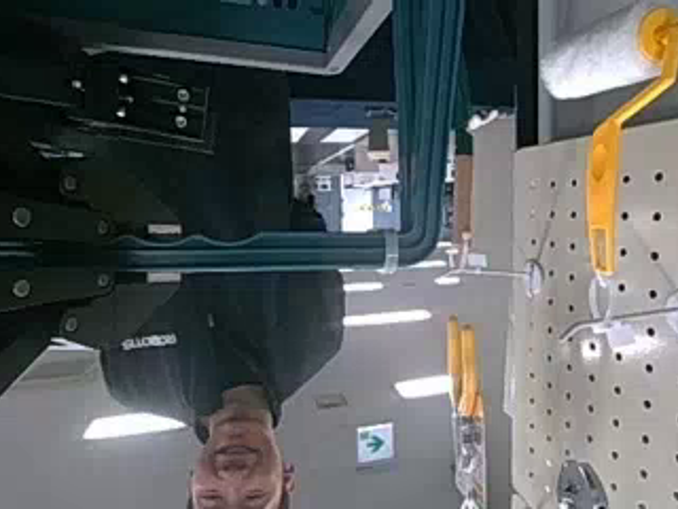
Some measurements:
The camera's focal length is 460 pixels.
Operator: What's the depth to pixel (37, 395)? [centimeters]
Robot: 297.9
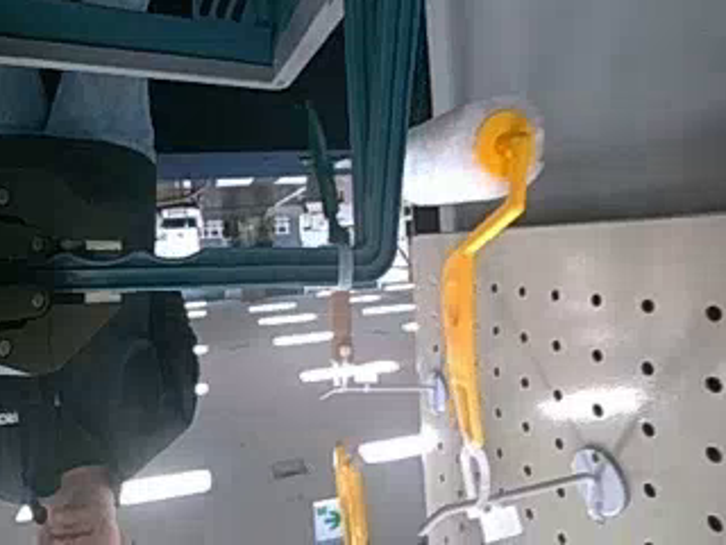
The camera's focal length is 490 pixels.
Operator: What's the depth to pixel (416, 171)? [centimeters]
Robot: 24.0
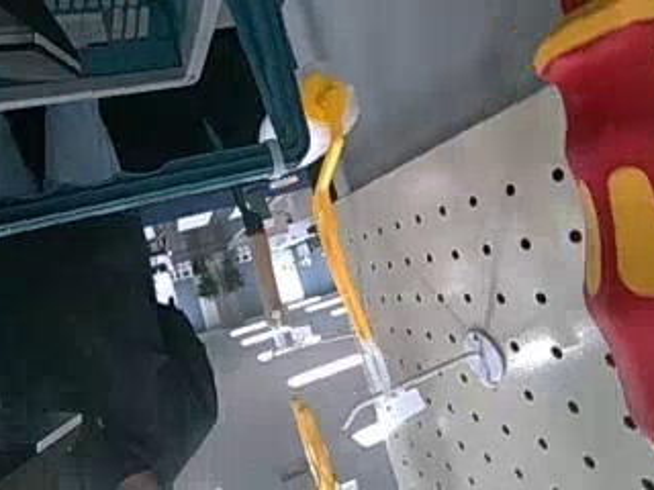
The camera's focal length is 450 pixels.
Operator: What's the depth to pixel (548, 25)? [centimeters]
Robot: 22.7
